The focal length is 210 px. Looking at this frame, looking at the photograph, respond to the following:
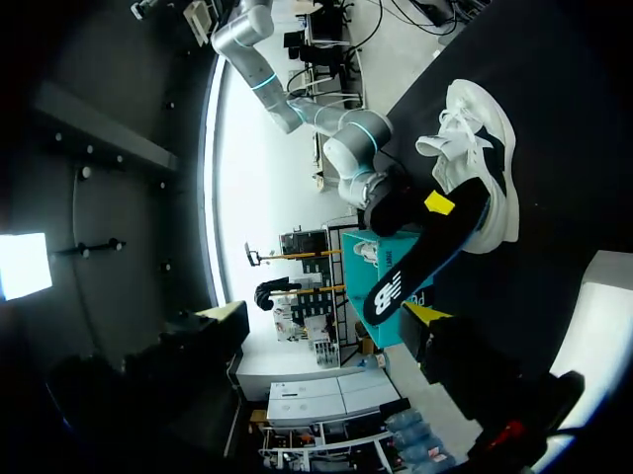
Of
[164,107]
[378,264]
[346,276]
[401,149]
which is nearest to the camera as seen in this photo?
[378,264]

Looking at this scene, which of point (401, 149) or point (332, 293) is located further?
point (332, 293)

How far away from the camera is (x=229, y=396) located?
8.017 ft

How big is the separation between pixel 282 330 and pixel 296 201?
2.292 metres

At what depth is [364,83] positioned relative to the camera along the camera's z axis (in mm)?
2356

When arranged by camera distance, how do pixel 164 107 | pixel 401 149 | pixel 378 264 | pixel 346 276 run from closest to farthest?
pixel 378 264, pixel 401 149, pixel 346 276, pixel 164 107

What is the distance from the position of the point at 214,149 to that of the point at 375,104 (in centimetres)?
267.1

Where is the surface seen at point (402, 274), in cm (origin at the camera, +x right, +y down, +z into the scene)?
(10.0, 5.2, 24.3)

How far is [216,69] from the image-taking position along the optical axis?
2657 millimetres

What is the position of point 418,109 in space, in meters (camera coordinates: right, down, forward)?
(0.250, -0.316, 0.424)

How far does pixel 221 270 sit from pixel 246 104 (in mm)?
2960

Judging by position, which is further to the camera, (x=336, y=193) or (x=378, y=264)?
(x=336, y=193)

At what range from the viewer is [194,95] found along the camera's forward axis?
2.614 metres

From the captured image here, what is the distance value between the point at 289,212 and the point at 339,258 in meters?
1.079

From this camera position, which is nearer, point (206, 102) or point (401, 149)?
point (401, 149)

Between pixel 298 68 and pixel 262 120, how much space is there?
4.270 ft

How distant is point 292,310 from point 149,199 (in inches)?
111.62

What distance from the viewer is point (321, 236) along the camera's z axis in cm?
291.4

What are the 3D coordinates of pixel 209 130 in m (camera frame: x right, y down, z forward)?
(-1.844, -1.669, 2.771)

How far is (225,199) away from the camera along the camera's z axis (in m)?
3.162

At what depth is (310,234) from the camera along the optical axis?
290.2 centimetres

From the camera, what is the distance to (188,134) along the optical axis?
2.701 m

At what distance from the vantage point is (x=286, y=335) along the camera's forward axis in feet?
11.326
